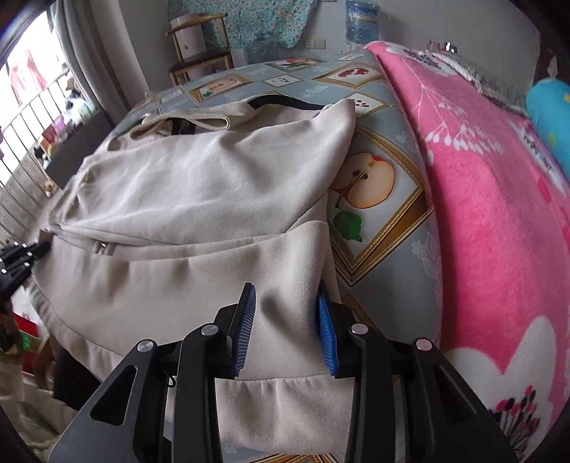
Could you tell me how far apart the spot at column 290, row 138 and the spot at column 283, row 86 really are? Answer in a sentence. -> From the spot at column 290, row 138 to the spot at column 283, row 86 it is 22.0 cm.
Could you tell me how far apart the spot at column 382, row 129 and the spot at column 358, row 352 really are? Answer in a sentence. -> From the spot at column 382, row 129 to the spot at column 358, row 352 it is 23.0 cm.
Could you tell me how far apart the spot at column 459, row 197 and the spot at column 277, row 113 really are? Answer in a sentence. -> From the spot at column 459, row 197 to the spot at column 277, row 113 it is 24.4 cm.
